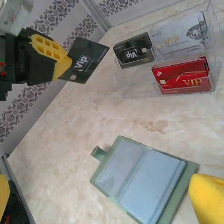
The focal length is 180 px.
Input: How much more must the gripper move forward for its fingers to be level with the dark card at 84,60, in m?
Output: 0.216 meters
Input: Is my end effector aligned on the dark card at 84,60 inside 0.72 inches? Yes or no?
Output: no
